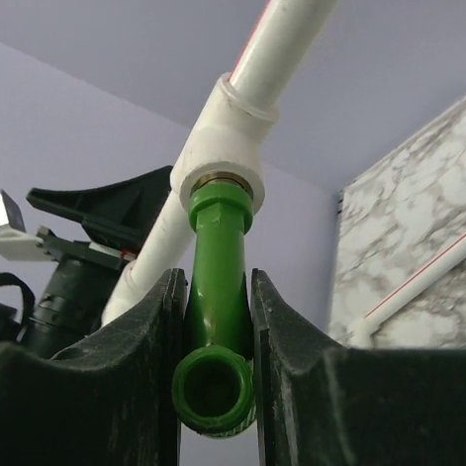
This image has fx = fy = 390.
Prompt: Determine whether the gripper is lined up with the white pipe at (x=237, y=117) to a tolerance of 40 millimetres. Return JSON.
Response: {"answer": true}

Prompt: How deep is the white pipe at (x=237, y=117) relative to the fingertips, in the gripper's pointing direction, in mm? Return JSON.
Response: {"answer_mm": 68}

